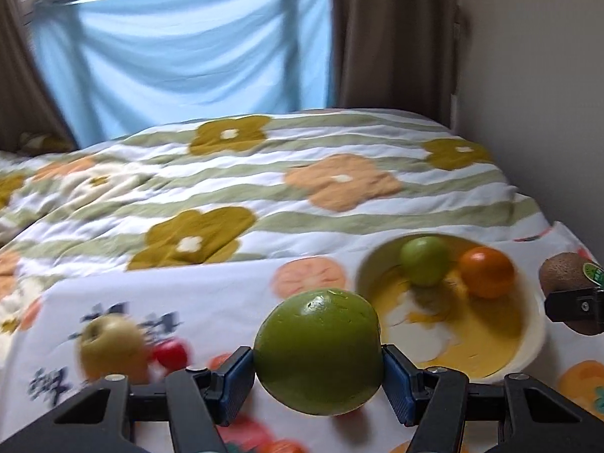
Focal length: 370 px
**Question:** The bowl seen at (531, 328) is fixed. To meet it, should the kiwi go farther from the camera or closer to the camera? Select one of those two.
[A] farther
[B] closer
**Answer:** A

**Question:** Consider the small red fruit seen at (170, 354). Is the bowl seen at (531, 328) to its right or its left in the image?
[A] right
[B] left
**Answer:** A

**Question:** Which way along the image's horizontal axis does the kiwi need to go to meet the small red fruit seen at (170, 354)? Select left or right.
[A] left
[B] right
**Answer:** A

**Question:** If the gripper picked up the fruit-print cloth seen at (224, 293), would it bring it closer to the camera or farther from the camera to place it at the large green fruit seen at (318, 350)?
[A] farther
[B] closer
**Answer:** B

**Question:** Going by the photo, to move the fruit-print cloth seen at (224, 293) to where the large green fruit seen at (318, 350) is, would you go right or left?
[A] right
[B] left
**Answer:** A

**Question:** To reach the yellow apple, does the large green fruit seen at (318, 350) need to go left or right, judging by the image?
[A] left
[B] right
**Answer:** A

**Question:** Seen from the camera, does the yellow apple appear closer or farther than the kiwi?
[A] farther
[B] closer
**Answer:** A

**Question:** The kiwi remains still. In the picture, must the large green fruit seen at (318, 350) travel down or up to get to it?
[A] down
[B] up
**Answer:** B

